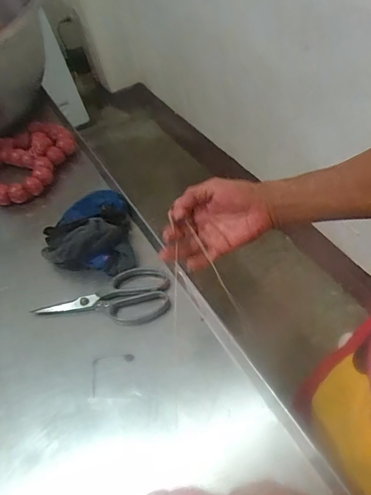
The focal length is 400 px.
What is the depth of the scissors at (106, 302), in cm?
58.0
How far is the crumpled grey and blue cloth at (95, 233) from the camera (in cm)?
65.8
